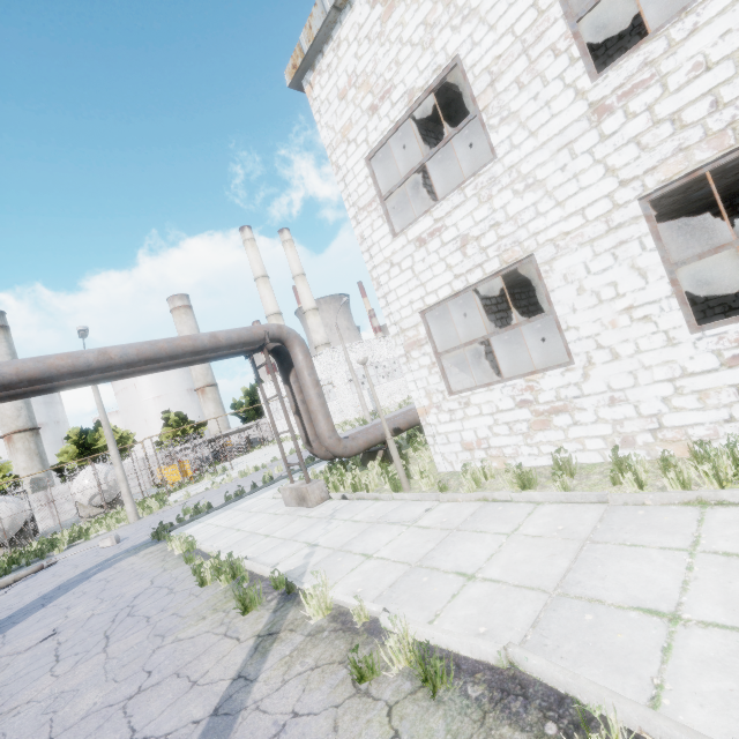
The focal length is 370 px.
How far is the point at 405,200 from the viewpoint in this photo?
36.3 feet

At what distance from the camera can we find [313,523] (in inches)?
343

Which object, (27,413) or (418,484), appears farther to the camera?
(27,413)

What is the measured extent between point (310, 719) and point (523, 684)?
6.08 feet

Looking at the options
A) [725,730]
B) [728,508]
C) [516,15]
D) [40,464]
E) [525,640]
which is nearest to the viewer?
[725,730]

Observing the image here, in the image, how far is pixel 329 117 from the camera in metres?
9.52

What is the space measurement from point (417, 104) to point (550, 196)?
3.62 m

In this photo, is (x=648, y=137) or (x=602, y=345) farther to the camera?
(x=602, y=345)

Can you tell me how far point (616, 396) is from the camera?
616 centimetres

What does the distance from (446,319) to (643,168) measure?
5919 mm

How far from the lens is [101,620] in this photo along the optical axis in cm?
722

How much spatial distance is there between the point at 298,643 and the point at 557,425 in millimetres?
5546

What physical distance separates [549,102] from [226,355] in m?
9.47

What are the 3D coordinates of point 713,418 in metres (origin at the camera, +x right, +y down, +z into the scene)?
(4.96, 0.71, 5.33)

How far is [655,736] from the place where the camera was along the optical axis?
7.20 feet

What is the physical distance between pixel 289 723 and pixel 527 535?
339 cm

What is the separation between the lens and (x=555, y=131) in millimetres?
5980

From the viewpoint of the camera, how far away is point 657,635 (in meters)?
2.89

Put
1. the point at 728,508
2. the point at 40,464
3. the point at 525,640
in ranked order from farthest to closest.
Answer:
the point at 40,464 > the point at 728,508 > the point at 525,640

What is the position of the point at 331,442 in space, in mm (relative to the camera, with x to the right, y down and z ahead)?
(-1124, 2195, 11062)

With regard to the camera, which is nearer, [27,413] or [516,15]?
[516,15]

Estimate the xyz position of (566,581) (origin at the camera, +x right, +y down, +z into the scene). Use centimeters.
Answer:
(205, 220, 384)

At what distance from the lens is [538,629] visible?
334cm
